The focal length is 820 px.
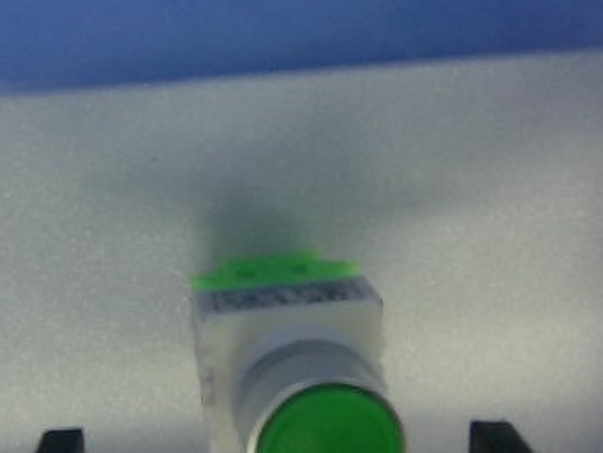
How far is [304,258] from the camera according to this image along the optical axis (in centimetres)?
21.8

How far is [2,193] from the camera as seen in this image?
0.201 metres

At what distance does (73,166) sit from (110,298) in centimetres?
3.7

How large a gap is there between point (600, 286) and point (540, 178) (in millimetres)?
36

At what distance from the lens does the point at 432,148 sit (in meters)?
0.214

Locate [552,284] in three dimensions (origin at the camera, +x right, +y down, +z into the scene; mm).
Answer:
(68, 15, 232)

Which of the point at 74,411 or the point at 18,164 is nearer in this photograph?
the point at 18,164

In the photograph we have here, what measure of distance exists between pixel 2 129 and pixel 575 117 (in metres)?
0.146

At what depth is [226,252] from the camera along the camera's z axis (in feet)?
0.707

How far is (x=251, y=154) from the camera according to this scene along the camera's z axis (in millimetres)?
208

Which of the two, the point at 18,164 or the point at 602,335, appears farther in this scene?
the point at 602,335

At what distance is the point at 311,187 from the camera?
21.3cm

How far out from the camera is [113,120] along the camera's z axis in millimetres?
199

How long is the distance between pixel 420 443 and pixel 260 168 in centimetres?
9.4

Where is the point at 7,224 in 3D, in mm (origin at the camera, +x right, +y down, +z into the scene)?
(-75, 0, 204)

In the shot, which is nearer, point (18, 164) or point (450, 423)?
point (18, 164)

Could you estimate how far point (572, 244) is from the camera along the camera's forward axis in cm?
22.9

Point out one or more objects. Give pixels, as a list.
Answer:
- button [298,351]
